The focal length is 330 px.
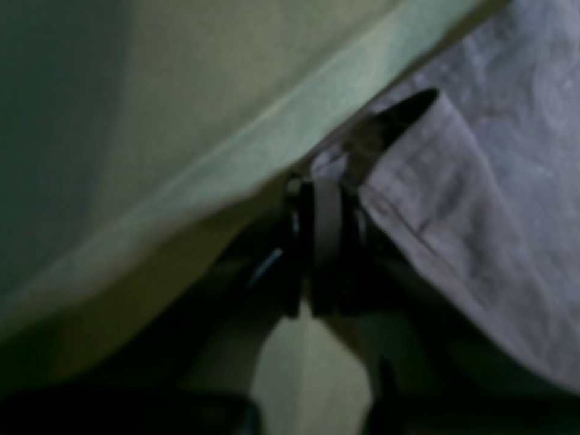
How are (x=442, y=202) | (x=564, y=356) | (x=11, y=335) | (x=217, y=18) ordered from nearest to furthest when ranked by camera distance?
(x=11, y=335) → (x=217, y=18) → (x=442, y=202) → (x=564, y=356)

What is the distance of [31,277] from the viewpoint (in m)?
0.100

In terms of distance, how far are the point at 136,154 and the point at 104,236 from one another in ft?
0.092

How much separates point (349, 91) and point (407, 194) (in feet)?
0.168

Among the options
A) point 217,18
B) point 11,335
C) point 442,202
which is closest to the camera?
point 11,335

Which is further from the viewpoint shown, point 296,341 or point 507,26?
point 507,26

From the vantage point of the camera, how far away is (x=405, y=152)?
140mm

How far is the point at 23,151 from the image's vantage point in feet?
0.332

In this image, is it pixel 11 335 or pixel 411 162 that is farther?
pixel 411 162

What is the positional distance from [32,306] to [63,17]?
0.088 m

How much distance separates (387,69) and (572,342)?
18.7 cm

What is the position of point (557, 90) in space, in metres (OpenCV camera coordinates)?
(0.156, -0.074, 0.179)

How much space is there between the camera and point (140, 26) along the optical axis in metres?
0.114

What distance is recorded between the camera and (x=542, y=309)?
0.167 m

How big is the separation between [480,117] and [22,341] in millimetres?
203

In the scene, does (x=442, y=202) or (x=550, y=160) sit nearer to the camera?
(x=442, y=202)

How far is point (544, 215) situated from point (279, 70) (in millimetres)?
165

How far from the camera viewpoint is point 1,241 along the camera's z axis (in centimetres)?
9.8

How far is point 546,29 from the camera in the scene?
0.586 feet

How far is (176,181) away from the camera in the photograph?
0.115 meters

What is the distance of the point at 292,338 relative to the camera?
0.127m

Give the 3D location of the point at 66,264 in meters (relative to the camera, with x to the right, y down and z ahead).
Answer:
(-0.067, 0.014, 0.103)

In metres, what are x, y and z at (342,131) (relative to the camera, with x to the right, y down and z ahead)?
(0.022, -0.036, 0.137)
